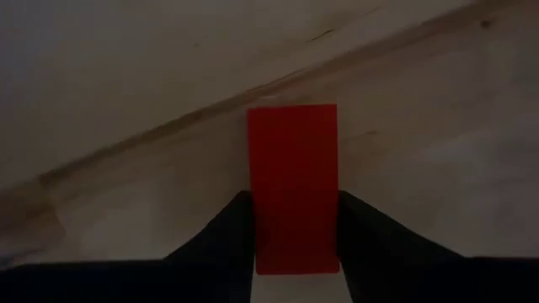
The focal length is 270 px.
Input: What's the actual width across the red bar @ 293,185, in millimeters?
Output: 28 millimeters
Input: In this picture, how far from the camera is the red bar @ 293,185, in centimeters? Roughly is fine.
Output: 9 centimeters
